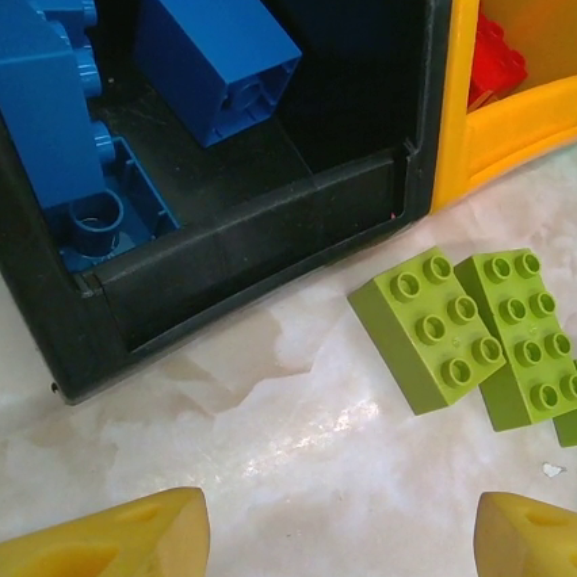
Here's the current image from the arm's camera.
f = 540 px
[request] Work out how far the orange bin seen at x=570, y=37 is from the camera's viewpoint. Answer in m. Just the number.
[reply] 0.221
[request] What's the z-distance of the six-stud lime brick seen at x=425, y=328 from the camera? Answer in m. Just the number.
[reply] 0.170
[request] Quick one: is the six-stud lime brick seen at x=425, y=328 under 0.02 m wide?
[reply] No.
